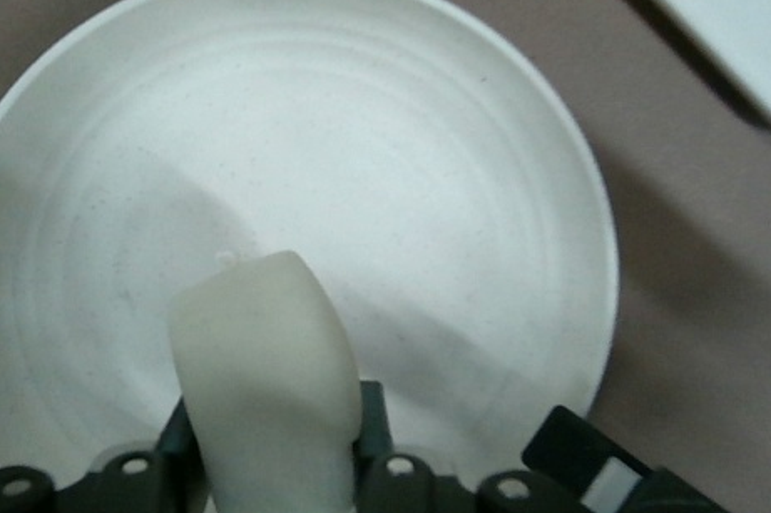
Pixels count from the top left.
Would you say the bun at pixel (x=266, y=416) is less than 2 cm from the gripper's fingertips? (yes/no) No.
